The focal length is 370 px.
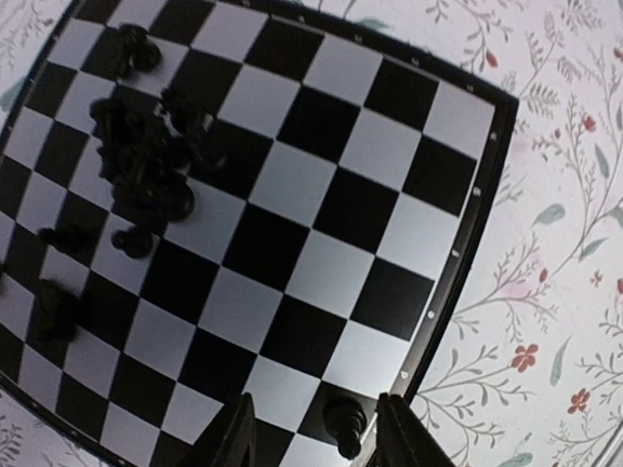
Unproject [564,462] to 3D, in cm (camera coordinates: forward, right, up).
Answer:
(17.7, 17.0, -15.7)

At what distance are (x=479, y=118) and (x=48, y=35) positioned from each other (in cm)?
28.5

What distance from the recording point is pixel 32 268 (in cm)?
16.6

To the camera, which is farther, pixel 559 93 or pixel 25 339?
pixel 559 93

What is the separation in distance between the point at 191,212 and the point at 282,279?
53 mm

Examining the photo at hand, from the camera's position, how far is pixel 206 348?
164 mm

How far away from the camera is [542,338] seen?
181 mm

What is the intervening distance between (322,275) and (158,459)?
0.136 metres

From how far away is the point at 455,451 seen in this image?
0.178 metres

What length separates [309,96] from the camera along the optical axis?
16.9 centimetres

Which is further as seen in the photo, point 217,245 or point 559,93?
point 559,93

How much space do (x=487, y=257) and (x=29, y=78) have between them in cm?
29.3

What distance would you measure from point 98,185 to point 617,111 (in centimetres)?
32.8

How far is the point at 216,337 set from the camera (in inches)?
6.46

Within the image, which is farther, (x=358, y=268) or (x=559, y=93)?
(x=559, y=93)

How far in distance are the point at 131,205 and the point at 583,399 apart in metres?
0.288

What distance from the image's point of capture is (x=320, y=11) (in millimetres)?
173

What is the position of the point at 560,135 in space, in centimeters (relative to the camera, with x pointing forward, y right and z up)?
(18.5, 15.3, 5.9)

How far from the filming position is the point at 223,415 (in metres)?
0.080

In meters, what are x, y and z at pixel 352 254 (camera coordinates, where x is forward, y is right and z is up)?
(0.166, 0.018, -0.010)

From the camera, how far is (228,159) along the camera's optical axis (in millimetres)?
167
